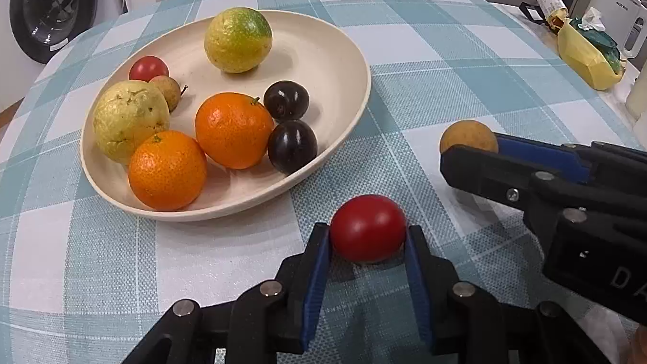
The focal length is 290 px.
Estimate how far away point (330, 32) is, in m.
0.205
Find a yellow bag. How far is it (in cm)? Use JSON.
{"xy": [585, 57], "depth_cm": 42.9}
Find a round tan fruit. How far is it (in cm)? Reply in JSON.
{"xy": [467, 137], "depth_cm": 12.6}
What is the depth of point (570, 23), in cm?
51.8
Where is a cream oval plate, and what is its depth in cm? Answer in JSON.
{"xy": [336, 57], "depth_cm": 20.0}
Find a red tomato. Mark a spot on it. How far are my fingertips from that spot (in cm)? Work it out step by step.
Where the fingertips would meet: pixel (366, 233), depth ≈ 13.1 cm
Red tomato: pixel (368, 228), depth ≈ 10.8 cm
Forward = object depth - fingertip depth = 10.8 - 13.1 = -2.3 cm
Right of the fingertips ≈ 0.1 cm
Down from the fingertips ≈ -0.8 cm
Distance = √(forward² + right² + down²) = √((-2.3)² + 0.1² + (-0.8)²) = 2.4 cm
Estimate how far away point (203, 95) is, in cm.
17.8
